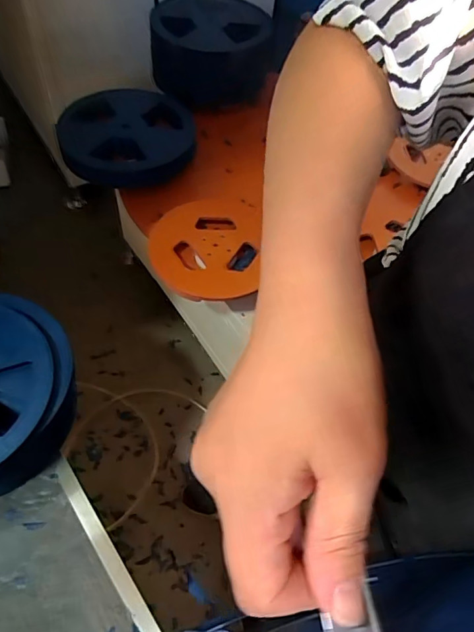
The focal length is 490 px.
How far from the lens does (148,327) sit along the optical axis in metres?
1.456

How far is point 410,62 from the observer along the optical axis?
0.249m

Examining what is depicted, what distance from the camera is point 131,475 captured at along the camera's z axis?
1203 mm

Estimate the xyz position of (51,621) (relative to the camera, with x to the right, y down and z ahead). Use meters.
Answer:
(-0.262, 0.430, 0.684)

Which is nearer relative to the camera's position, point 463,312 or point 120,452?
point 463,312

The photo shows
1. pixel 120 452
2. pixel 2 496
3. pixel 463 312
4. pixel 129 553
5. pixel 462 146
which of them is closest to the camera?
pixel 463 312

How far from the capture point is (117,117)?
1117 millimetres

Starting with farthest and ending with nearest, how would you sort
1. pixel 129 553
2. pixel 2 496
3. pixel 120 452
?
1. pixel 120 452
2. pixel 129 553
3. pixel 2 496

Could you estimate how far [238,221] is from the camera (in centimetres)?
104.0

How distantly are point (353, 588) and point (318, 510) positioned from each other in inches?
1.10

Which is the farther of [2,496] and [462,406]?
[2,496]

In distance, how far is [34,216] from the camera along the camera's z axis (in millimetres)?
1606

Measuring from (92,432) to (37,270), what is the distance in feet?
1.854

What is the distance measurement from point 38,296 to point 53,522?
0.855 meters

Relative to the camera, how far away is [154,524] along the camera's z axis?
114.3 centimetres

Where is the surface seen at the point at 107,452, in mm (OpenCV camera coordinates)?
(-327, 345, 1230)

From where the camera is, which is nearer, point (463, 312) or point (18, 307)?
point (463, 312)

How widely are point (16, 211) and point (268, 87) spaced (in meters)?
0.902

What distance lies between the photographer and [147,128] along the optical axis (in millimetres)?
1097

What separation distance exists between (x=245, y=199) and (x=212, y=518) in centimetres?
75.4

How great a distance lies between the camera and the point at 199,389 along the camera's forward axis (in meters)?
1.332

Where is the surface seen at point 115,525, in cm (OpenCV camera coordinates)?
(-28.4, 48.9, 113.2)

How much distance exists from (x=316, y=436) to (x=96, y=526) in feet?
2.361
